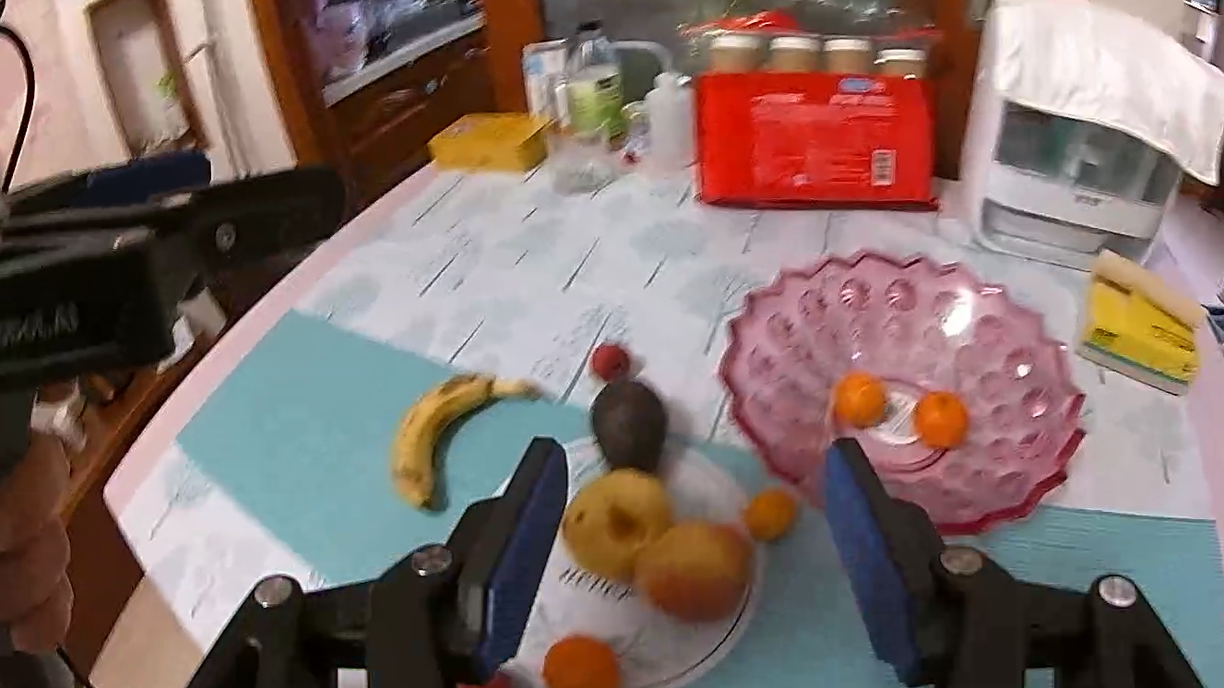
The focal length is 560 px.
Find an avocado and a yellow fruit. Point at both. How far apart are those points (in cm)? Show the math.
Avocado: at (627, 414), depth ≈ 38.6 cm
Yellow fruit: at (617, 514), depth ≈ 32.3 cm
Gap in the image plane ≈ 5.0 cm
Depth gap = 38.6 - 32.3 = 6.3 cm
Distance = √(gap in the image plane² + depth gap²) = √(5.0² + 6.3²) = 8.0 cm
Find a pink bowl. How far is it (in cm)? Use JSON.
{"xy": [914, 322], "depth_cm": 47.4}
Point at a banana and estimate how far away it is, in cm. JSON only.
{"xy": [412, 456], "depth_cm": 38.1}
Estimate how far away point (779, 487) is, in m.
0.390
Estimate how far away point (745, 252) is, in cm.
60.9
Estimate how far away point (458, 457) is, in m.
0.413
